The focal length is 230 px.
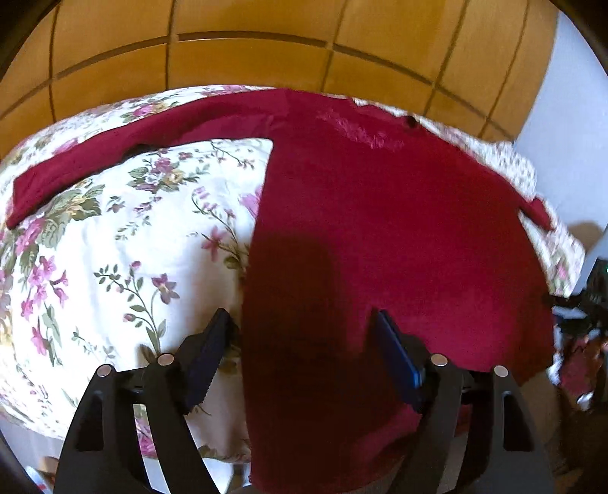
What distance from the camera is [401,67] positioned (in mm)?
489

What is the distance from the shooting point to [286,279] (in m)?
0.129

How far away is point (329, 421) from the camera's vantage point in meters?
0.088

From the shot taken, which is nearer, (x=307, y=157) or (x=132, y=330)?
(x=132, y=330)

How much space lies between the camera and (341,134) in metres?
0.280

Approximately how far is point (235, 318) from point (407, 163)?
0.265 meters

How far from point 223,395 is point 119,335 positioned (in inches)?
2.50

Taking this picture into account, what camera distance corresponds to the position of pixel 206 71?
1.341 ft

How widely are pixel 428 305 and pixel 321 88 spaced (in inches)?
24.42

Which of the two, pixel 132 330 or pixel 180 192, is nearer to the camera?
pixel 132 330

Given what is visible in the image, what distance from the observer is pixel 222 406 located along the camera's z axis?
0.086m

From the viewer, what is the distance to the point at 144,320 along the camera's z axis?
99 mm

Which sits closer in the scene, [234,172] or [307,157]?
[234,172]

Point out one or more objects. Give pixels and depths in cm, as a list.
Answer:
- bed (114, 247): 11.6 cm

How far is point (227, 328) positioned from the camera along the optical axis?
0.337 feet

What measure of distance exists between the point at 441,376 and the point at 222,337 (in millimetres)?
89

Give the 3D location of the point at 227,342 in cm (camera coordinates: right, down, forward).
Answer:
(-3.7, 4.3, 10.2)

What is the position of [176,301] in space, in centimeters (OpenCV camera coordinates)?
(-6.8, 2.6, 10.9)
